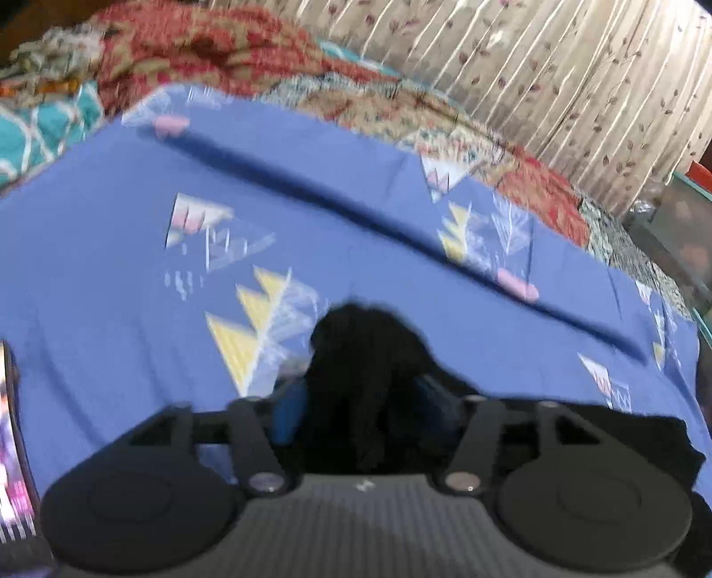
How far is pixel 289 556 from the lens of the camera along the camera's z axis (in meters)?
0.04

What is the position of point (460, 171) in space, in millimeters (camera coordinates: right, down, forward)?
(157, -219, 495)

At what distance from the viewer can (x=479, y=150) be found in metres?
0.60

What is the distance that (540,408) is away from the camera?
85 millimetres

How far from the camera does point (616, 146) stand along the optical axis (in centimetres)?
94.5

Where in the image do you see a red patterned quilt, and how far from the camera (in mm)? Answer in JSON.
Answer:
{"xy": [200, 45], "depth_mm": 465}

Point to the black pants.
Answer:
(365,355)

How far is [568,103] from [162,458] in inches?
55.59

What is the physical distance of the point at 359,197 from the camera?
1.399 feet

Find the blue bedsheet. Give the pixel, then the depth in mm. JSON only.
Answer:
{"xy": [111, 222], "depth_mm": 258}

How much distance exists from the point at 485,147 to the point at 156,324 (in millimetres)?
715

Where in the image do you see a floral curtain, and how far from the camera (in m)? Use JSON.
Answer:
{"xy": [578, 66], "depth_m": 0.781}

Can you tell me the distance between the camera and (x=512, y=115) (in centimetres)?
100.5

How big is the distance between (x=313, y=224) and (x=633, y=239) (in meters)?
1.36

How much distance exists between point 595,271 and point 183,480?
685 mm

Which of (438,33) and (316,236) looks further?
(438,33)

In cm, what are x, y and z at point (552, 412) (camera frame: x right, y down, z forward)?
(5.5, 3.1, 8.2)

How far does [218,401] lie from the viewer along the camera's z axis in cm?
19.2

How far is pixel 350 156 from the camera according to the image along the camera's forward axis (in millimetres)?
457

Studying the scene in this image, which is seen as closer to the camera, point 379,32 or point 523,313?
point 523,313
